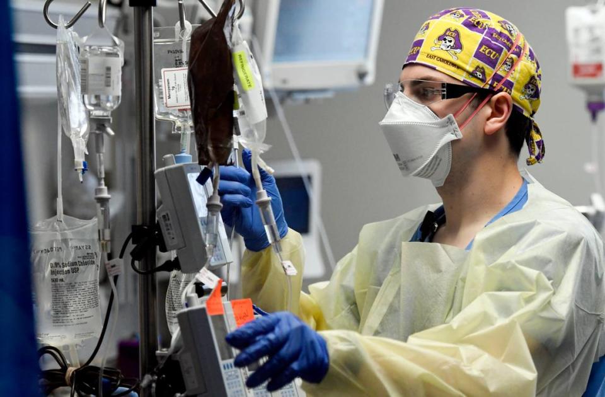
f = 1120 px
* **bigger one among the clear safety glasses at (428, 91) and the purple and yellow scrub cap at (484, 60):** purple and yellow scrub cap
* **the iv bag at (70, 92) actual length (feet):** 0.7
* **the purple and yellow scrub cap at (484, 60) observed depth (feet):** 5.7
